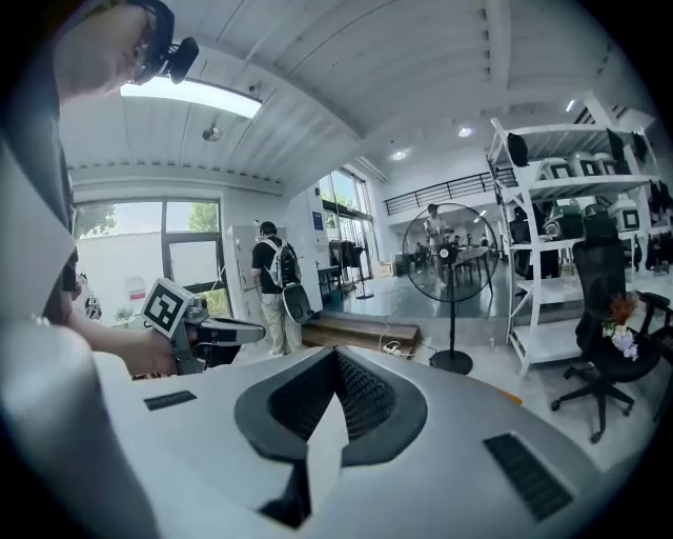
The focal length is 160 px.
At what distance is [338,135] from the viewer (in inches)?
75.98

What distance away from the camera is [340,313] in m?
2.641

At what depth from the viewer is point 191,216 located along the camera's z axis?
6.969ft

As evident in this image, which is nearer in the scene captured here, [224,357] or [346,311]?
[224,357]

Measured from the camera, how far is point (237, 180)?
2.381 metres

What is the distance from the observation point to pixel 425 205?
6454mm

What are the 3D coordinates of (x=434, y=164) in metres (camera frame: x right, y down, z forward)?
(4.517, -4.679, 5.717)

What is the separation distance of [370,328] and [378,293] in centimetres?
173.4

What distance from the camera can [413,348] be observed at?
5.170ft

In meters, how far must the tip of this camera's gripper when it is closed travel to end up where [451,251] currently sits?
1.402

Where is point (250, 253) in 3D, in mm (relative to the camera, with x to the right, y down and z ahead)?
(-1224, -224, 2163)

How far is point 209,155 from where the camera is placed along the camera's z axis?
167.2 cm

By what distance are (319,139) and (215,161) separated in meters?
1.656

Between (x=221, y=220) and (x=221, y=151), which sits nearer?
(x=221, y=151)

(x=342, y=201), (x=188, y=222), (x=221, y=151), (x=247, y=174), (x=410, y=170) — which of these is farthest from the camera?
(x=410, y=170)

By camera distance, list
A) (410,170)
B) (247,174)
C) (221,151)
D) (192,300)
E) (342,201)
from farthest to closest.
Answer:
(410,170)
(342,201)
(247,174)
(221,151)
(192,300)

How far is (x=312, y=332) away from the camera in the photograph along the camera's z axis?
243.5 centimetres

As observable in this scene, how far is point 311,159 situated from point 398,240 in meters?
6.945

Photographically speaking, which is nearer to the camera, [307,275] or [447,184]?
[307,275]

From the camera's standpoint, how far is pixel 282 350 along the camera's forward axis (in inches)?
80.34

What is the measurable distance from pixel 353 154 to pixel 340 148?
220mm

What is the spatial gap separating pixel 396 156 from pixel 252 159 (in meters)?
6.409

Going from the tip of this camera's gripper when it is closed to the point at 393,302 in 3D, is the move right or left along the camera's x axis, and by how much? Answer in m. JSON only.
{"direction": "right", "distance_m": 1.057}

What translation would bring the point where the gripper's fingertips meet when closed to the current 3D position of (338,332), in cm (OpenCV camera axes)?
(5.8, 86.9, 210.3)

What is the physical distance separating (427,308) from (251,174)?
12.055 ft

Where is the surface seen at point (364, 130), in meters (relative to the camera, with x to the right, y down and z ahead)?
(0.413, -1.919, 1.773)

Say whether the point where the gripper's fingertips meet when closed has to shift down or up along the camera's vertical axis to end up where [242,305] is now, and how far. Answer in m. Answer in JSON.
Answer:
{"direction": "down", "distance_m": 0.470}
